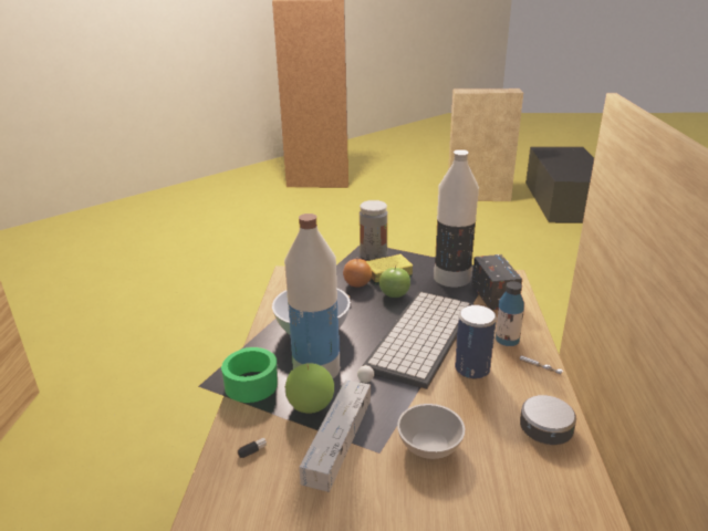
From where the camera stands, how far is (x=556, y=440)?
0.899 metres

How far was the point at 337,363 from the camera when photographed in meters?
1.066

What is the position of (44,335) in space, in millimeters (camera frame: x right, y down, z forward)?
(-1232, 280, 2294)

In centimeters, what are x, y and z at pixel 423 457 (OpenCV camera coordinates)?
(10.5, 29.2, 87.5)

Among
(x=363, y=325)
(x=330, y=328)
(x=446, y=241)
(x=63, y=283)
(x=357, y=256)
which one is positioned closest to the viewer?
(x=330, y=328)

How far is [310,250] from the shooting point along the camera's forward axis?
0.943m

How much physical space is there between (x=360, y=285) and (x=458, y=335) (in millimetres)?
360

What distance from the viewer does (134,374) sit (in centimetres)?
206.7

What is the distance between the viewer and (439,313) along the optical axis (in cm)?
122.0

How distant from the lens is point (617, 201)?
3.791ft

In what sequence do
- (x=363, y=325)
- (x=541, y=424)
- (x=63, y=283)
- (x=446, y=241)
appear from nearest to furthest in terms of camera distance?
(x=541, y=424) → (x=363, y=325) → (x=446, y=241) → (x=63, y=283)

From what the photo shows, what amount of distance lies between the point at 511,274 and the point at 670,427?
1.433 feet

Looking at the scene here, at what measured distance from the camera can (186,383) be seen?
2018mm

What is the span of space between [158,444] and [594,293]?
1324 millimetres

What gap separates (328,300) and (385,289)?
327mm

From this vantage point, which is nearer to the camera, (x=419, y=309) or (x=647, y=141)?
(x=647, y=141)

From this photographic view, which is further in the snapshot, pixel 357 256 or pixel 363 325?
pixel 357 256

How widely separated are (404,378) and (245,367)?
29.7 centimetres

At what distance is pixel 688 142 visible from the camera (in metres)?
0.896

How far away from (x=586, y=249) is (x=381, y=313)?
508 millimetres

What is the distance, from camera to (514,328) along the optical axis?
112.1 centimetres

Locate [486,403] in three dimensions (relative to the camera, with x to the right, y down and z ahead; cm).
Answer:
(22.9, 23.9, 99.7)
